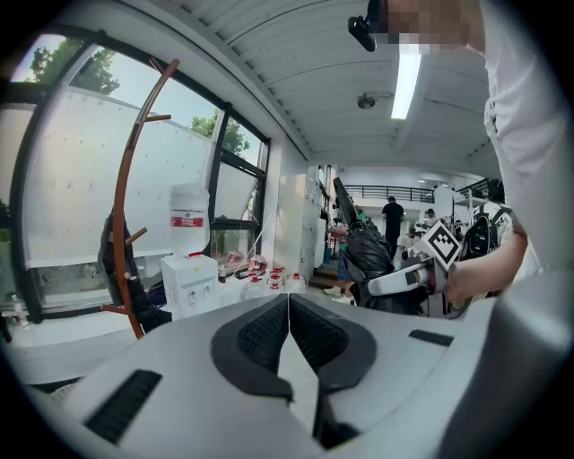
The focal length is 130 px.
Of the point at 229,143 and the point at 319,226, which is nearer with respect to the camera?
the point at 229,143

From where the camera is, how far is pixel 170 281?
2.058 ft

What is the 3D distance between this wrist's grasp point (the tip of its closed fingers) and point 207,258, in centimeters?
89.1

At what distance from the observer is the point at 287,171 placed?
215.2 cm

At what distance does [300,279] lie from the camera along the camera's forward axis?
1.633m

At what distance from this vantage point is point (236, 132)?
1.555m

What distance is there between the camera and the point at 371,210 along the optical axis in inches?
194.70

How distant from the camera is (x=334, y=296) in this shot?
1996mm

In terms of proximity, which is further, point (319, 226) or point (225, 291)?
point (319, 226)

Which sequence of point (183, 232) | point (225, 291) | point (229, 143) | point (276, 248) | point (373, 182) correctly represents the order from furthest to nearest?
point (373, 182) → point (276, 248) → point (229, 143) → point (225, 291) → point (183, 232)

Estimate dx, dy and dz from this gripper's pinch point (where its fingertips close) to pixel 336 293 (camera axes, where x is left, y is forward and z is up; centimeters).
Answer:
(-80.4, 192.0, -101.6)

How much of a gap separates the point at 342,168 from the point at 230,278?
20.785 feet

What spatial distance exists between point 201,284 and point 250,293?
0.734 m

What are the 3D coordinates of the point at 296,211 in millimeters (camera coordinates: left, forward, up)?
(-125, 1865, 248)

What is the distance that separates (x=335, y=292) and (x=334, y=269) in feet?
2.289

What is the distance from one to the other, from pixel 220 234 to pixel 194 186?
3.844 feet

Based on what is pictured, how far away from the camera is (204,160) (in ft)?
4.036

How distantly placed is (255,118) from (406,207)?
6.890 metres

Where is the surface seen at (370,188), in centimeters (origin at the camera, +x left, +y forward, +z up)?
(-391.2, 562.5, 189.1)

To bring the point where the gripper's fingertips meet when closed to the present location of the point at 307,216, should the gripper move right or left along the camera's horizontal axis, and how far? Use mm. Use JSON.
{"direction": "right", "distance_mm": 280}

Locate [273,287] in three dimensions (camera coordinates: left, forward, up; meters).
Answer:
(0.146, 1.309, -0.597)

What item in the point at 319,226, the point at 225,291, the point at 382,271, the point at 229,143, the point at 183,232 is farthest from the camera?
the point at 319,226

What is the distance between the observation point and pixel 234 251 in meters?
2.041

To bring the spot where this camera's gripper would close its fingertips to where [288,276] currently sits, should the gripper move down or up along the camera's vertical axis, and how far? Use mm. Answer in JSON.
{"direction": "down", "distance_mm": 556}

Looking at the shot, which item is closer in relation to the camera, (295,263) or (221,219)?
(221,219)

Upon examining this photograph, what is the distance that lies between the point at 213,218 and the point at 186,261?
781 millimetres

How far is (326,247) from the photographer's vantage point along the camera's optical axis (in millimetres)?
3201
